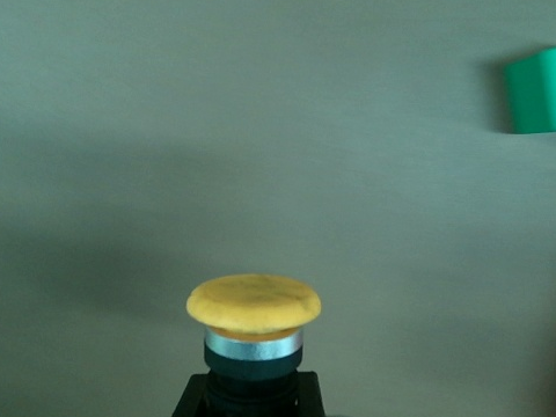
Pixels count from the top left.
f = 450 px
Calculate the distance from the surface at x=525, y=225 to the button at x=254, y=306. Approximately 280 mm.
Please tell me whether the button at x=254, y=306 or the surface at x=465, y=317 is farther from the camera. The surface at x=465, y=317.
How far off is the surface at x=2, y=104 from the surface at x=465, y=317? Approximately 371 mm.
